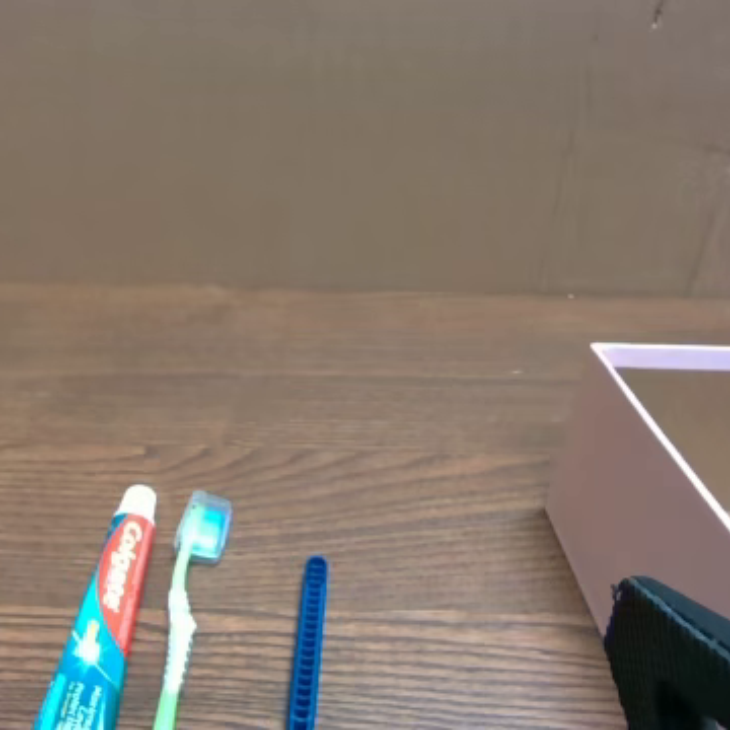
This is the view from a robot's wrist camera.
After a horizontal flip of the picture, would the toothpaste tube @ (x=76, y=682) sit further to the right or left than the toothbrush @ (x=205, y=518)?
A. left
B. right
B
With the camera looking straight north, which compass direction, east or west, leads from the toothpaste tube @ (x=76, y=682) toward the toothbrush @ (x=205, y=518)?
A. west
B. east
B
